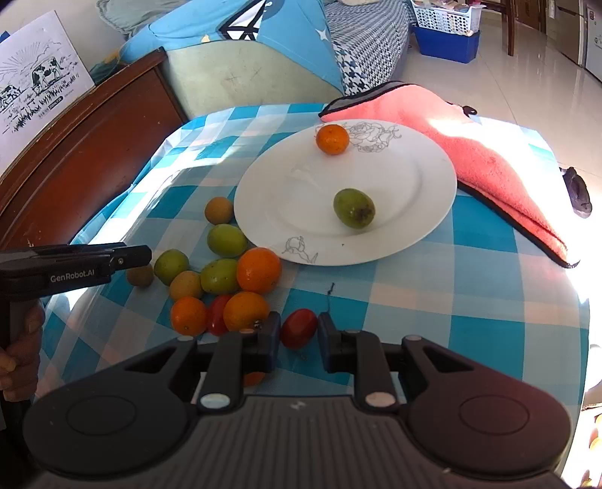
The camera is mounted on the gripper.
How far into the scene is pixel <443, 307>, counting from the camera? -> 6.4in.
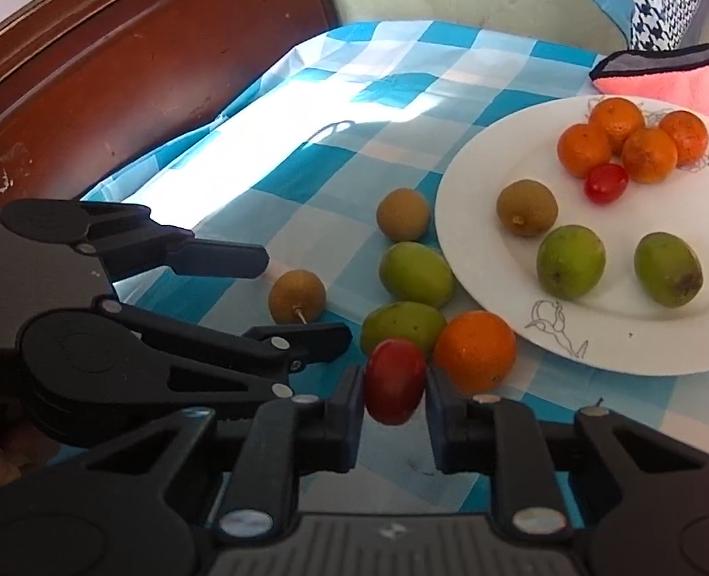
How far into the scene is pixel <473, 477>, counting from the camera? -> 6.8in.
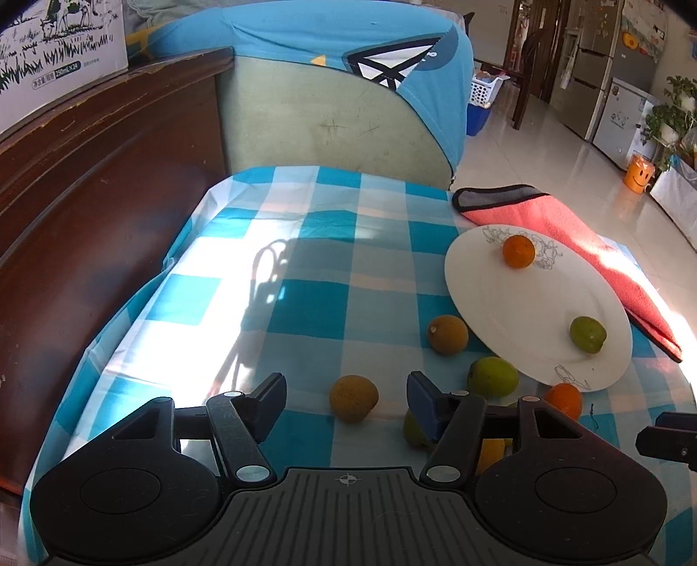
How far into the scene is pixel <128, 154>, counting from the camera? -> 7.7in.
